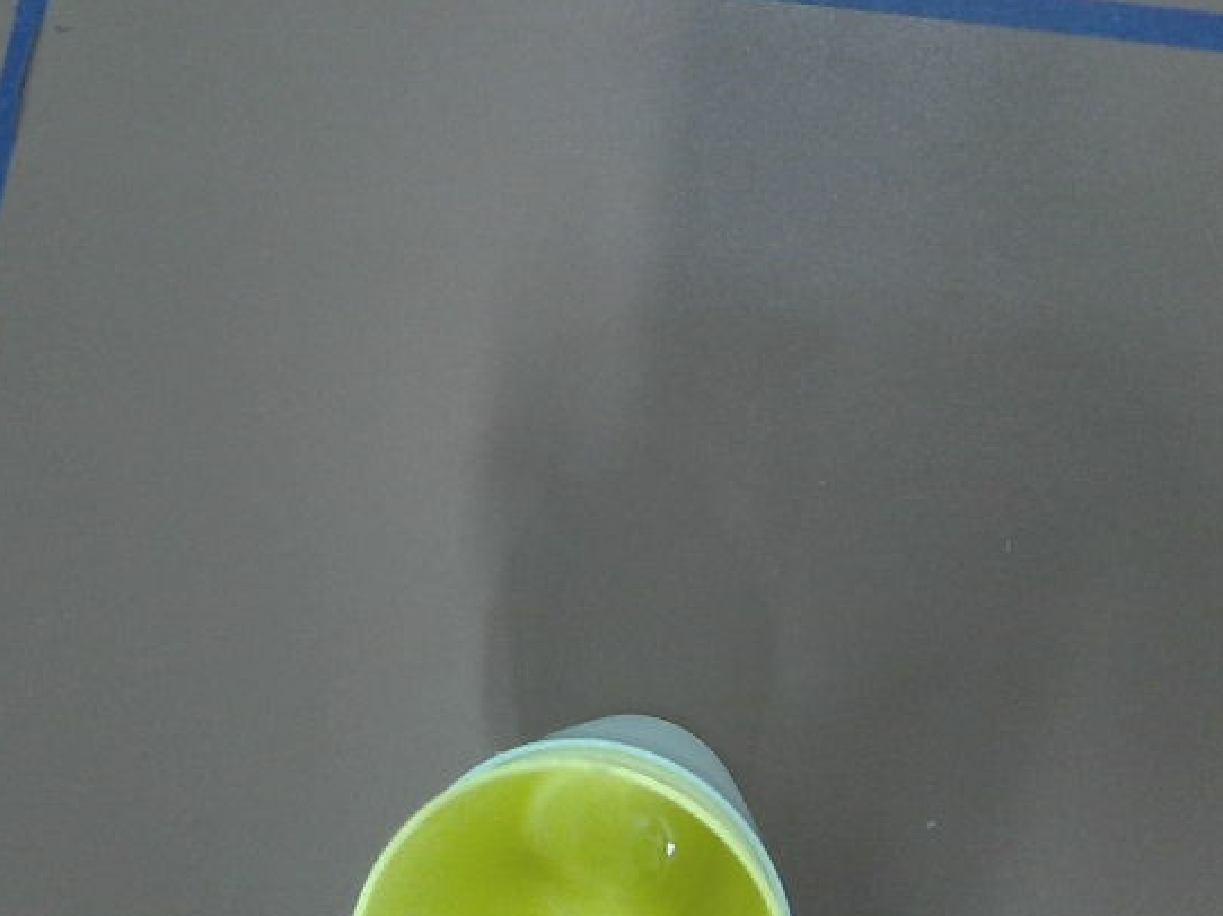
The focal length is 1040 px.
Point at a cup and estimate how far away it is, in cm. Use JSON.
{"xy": [592, 867], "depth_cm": 26.4}
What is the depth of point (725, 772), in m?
0.26
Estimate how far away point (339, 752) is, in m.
0.29
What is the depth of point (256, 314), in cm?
29.9
